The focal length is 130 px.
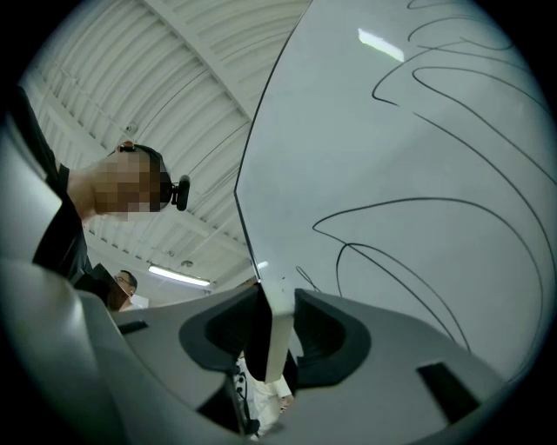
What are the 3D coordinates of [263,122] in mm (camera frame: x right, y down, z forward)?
(-36, -266, 310)

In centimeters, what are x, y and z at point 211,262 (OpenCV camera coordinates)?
(-140.8, 91.1, 258.3)

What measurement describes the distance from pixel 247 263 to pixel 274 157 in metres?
3.131

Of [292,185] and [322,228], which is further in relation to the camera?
[292,185]

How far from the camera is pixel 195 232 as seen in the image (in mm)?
1973

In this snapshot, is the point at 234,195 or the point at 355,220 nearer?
the point at 355,220

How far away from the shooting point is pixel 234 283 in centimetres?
292.3

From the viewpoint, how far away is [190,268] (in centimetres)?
244.9

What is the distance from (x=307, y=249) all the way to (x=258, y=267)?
6.27 inches

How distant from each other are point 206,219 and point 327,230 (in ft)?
7.011

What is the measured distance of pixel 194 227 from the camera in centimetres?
172.4

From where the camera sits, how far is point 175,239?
1888 mm

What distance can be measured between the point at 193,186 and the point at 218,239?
3.177 feet

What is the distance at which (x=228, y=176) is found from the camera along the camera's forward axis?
5.394ft

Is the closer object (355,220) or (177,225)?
(355,220)

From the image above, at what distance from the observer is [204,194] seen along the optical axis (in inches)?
65.25

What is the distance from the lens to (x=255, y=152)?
0.342 metres

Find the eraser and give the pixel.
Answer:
(277, 347)
